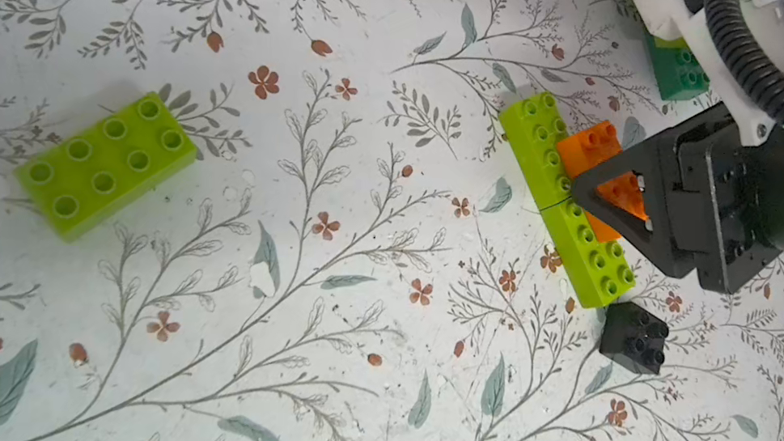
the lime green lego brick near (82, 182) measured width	34 millimetres
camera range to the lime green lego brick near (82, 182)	229 millimetres
